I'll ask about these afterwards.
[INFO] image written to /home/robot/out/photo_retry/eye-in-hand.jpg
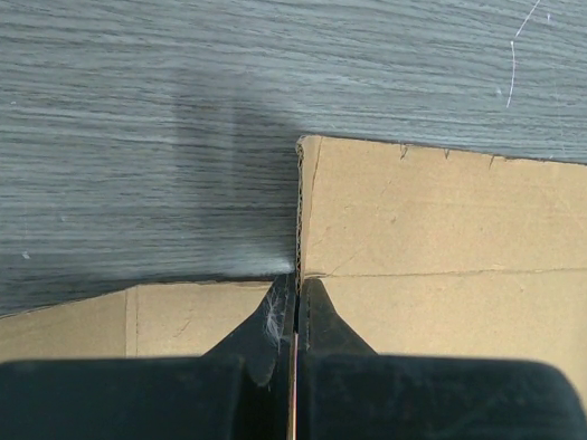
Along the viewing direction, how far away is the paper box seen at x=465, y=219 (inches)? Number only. 8.3
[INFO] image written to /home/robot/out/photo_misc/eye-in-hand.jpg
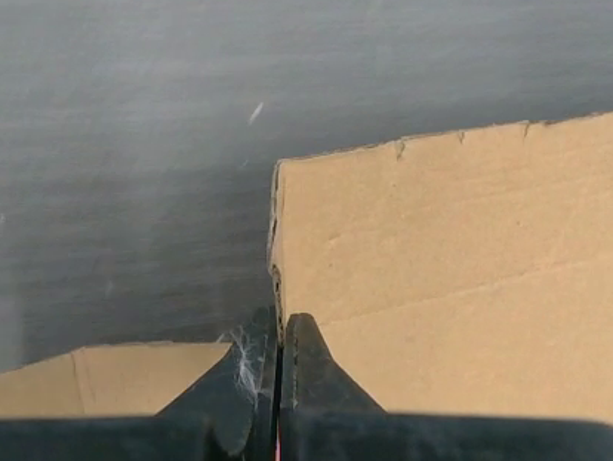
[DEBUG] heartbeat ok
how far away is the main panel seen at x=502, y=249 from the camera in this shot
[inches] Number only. 9.3
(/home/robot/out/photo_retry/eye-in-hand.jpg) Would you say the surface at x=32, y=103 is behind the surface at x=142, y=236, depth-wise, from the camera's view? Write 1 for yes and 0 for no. 0
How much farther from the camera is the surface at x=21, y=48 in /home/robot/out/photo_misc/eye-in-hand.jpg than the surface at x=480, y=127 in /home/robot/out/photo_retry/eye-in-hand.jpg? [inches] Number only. 2.4
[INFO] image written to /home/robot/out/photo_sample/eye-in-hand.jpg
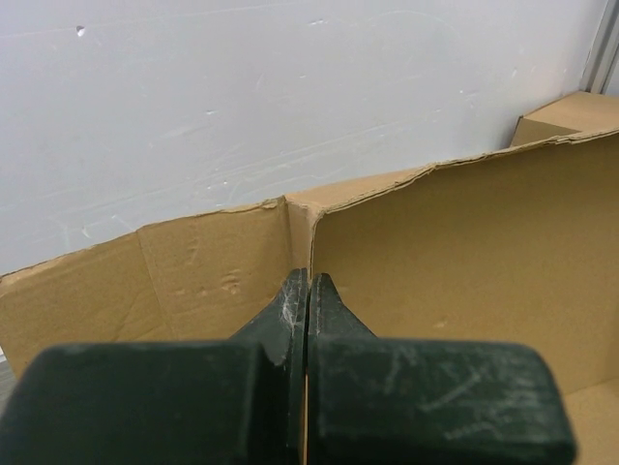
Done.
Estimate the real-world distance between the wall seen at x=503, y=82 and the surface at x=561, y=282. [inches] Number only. 15.9
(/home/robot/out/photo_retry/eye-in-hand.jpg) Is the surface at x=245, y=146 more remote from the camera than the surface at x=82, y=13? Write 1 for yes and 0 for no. 1
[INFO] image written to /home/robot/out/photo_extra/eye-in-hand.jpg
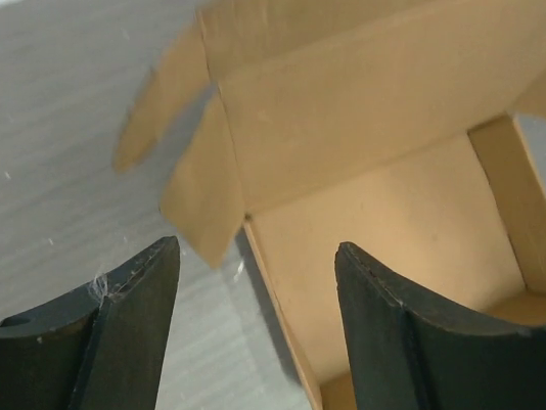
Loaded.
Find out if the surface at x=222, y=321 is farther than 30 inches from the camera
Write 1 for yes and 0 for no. 0
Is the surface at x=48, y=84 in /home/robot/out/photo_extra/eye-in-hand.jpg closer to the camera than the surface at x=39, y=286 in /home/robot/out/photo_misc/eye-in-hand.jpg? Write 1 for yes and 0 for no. 0
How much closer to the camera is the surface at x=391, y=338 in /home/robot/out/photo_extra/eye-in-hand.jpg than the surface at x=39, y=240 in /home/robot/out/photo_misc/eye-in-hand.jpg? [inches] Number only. 6.7
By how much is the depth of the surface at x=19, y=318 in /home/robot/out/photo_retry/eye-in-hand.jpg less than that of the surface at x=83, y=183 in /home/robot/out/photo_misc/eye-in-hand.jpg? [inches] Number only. 4.6
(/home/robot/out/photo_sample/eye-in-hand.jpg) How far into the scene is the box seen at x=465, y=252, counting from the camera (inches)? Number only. 7.7
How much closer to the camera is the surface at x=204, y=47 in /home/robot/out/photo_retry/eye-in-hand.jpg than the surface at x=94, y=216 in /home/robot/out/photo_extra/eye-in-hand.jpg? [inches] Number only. 8.5
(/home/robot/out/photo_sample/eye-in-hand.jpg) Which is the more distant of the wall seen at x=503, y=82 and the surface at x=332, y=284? wall seen at x=503, y=82
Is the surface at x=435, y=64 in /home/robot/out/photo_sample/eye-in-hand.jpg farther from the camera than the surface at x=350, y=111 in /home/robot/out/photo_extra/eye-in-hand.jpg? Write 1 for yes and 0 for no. 1
